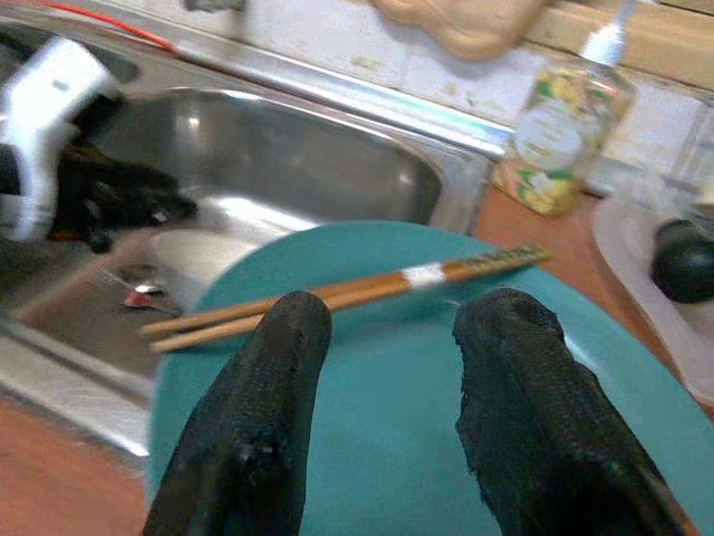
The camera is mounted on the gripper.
Could you estimate how far the surface at (205, 105) is from the camera?
The surface at (205, 105) sits about 20.5 inches away.
I want to know how far the chopsticks at pixel (335, 294) is from the surface at (484, 303).
Approximately 4.2 inches.
Depth reading at the chopsticks at pixel (335, 294)?
Around 7.7 inches.
Can you tell how far the surface at (425, 82) is from the camera?
I'd say 21.0 inches.
What depth would a depth sensor at the camera report for the surface at (280, 419)?
Close to 2.5 inches.
From where the camera stands, is the surface at (484, 303) or the surface at (358, 25) closer?
The nearer one is the surface at (484, 303).
Does the surface at (628, 95) lie farther from the camera than the surface at (64, 140)?
yes
